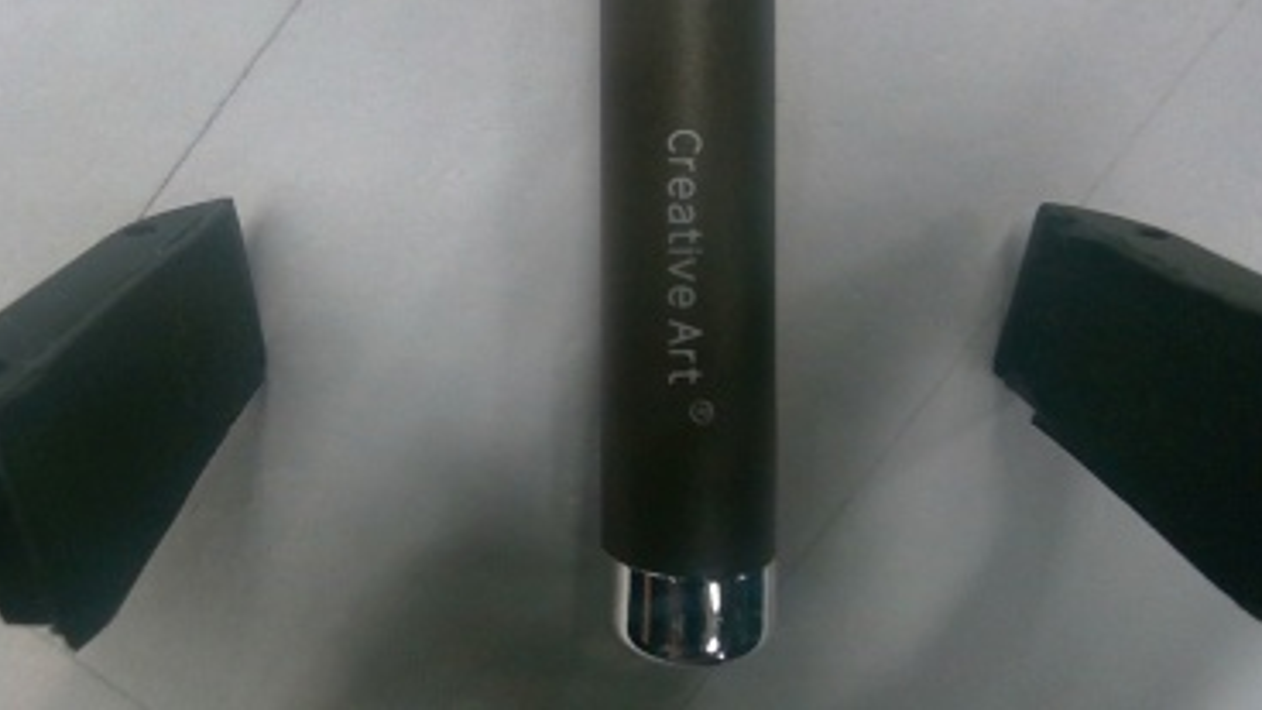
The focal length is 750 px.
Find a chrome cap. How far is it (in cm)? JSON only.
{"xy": [694, 615], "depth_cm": 7.3}
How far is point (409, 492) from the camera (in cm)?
9.6
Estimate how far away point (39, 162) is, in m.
0.092
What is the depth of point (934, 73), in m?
0.093
